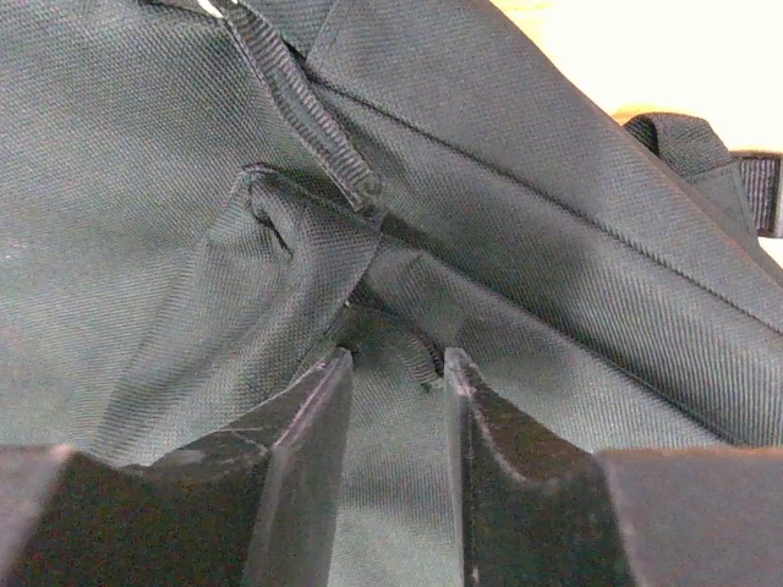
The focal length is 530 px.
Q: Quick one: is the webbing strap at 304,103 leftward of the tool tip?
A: Yes
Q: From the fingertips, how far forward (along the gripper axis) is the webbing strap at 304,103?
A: 2.3 cm
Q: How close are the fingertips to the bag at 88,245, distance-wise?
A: 9.8 cm
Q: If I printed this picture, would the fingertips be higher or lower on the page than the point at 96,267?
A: Lower
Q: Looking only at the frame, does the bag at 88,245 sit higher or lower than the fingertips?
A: Higher
